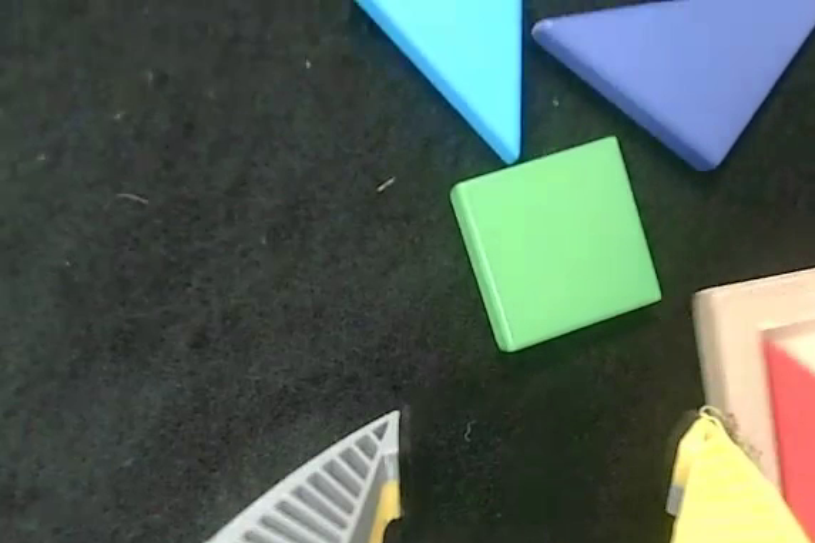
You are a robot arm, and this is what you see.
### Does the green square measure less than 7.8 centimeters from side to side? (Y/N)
Y.

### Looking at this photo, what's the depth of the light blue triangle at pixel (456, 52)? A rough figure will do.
About 13 centimeters from the camera.

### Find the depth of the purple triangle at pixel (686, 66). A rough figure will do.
Roughly 13 centimeters from the viewpoint.

